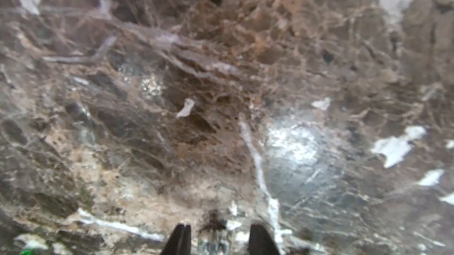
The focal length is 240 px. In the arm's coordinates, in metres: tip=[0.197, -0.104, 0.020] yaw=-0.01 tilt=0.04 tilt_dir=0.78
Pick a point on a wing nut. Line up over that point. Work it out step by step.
Wing nut: pixel (214, 249)
Going straight down, the gripper lands at: (219, 210)
Offset right in the image ≈ -0.003 m
Offset up in the image ≈ -0.025 m
Image right, in the arm's axes = (cos(yaw), sin(yaw)) = (cos(-0.01), sin(-0.01)) = (1.000, -0.010)
Image up, in the arm's axes = (-sin(yaw), cos(yaw)) = (0.010, 1.000)
Move = offset right · image right + offset up · image up = -0.003 · (1.000, -0.010) + (-0.025) · (0.010, 1.000) = (-0.003, -0.025) m
New position = tip + move = (0.197, -0.104) + (-0.003, -0.025) = (0.194, -0.129) m
Length of the move = √((-0.003)² + (-0.025)²) = 0.025 m
Lined up to begin with (within 0.02 m)? 0.025 ≥ 0.02, so no
